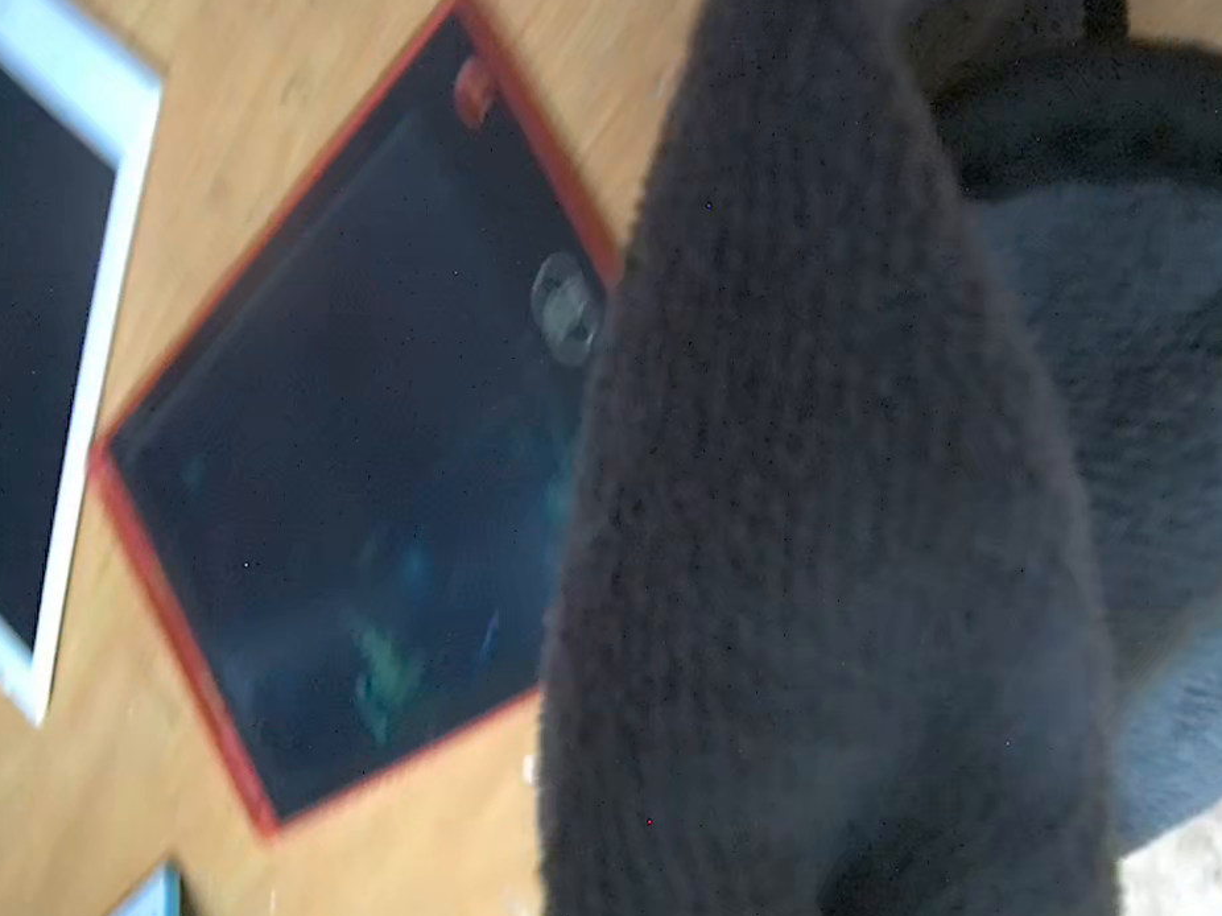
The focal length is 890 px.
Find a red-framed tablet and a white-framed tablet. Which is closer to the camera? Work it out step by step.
Red-framed tablet: pixel (337, 454), depth ≈ 25.0 cm
White-framed tablet: pixel (11, 140), depth ≈ 30.2 cm
Compare the depths: 25.0 < 30.2
Answer: red-framed tablet
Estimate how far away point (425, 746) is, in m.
0.252
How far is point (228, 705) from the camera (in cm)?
29.6
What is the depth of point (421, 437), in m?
0.233
